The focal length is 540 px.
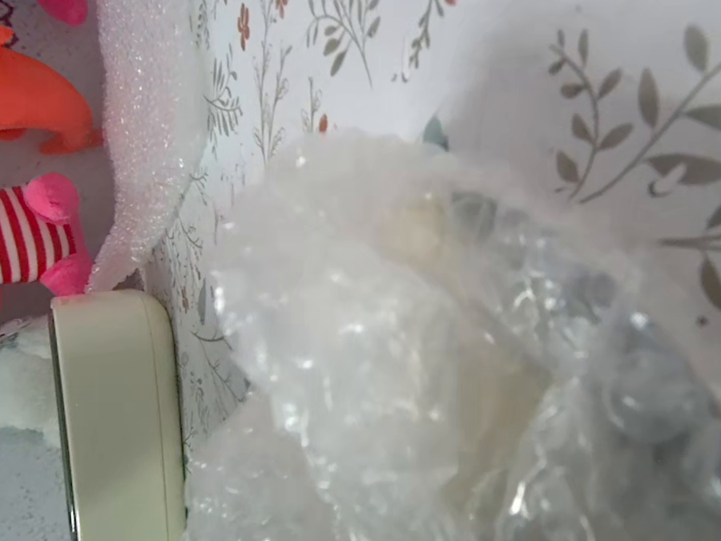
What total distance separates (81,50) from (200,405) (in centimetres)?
40.2

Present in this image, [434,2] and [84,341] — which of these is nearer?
[434,2]

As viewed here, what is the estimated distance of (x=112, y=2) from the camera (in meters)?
0.481

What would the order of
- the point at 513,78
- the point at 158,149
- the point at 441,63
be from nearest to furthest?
the point at 513,78 < the point at 441,63 < the point at 158,149

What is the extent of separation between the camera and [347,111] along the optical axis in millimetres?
174

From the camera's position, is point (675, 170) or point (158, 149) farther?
point (158, 149)

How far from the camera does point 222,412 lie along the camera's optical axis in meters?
0.347

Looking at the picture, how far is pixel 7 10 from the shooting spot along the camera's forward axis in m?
0.589

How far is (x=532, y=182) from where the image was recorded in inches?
4.12

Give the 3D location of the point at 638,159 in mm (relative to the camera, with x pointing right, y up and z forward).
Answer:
(47, 17, 83)

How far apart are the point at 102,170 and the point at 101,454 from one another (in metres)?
0.298

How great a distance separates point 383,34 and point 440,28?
2.7 centimetres

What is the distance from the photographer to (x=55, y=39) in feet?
2.005

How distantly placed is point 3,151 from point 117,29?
0.190 metres

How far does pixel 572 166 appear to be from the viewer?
95 millimetres

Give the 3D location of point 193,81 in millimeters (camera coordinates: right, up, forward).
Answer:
(-87, 97, 327)

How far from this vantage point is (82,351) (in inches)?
16.76
